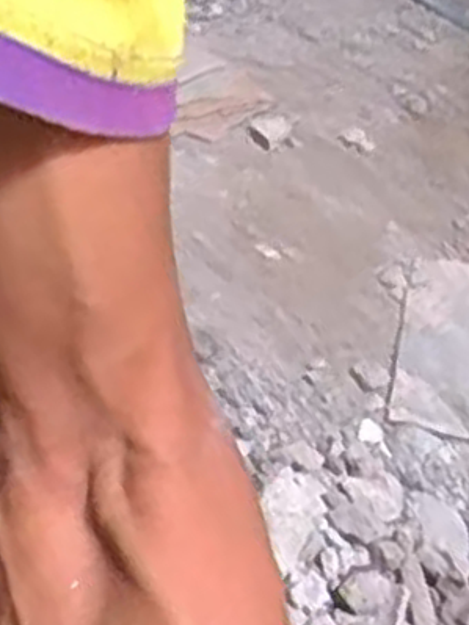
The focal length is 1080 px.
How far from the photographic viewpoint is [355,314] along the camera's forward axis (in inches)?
27.24

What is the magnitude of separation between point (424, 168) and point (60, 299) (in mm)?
613

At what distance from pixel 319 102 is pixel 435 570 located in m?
0.456

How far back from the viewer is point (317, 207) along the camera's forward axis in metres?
0.781

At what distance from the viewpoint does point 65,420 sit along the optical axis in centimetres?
25.7

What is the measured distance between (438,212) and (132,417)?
559 millimetres

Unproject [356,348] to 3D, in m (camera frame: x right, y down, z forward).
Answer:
(0.076, 0.023, 0.663)

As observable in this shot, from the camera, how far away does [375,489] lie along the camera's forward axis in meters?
0.580

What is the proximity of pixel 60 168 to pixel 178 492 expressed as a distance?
8.2 centimetres

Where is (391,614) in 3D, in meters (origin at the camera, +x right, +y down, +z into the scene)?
(0.078, 0.150, 0.518)

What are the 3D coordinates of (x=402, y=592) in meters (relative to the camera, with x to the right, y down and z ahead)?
(0.085, 0.142, 0.529)

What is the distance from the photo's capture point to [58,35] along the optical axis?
0.205m

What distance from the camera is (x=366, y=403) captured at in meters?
0.627

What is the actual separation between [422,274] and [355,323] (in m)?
0.067

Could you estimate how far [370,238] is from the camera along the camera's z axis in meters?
0.750

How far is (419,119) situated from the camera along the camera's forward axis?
34.05 inches

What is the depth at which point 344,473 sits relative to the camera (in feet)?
1.932
